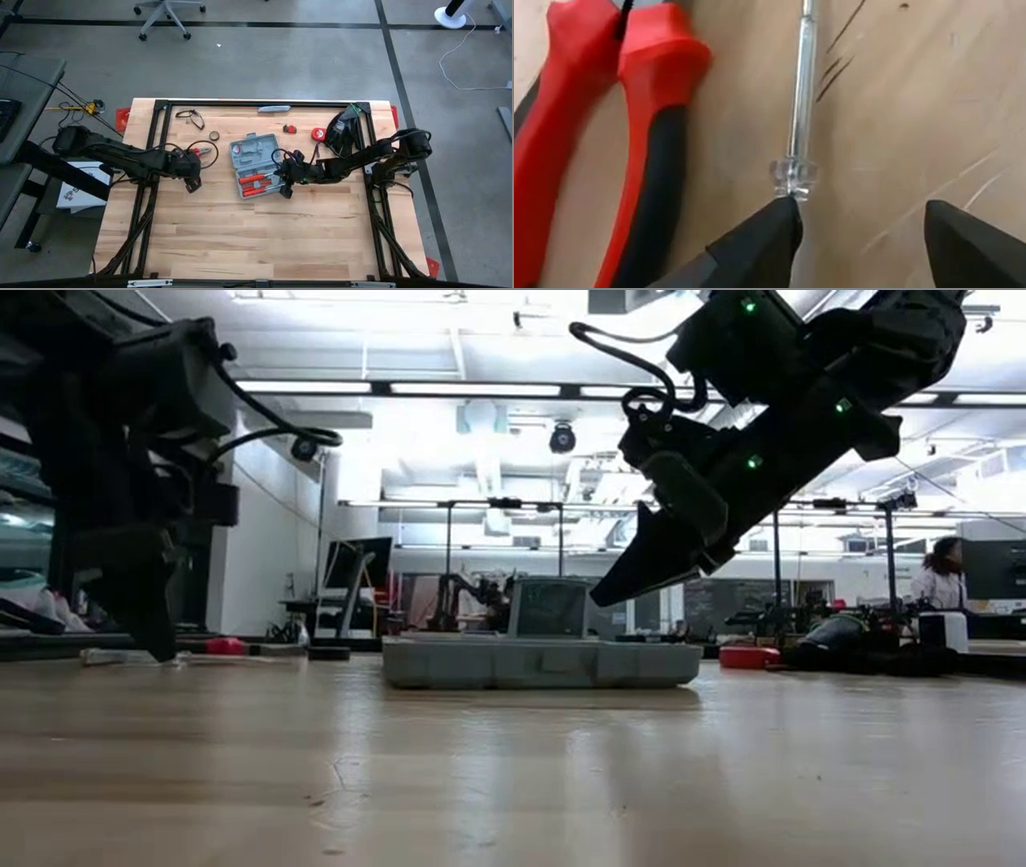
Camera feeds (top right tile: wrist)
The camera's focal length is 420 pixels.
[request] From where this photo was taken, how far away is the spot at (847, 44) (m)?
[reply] Close to 0.113 m.
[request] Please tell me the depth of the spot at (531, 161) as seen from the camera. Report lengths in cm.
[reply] Roughly 12.3 cm from the viewpoint.
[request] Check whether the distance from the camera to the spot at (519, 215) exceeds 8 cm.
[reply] yes
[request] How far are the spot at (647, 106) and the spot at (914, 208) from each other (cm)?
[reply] They're about 7.5 cm apart.
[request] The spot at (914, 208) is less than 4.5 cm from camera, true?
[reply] no
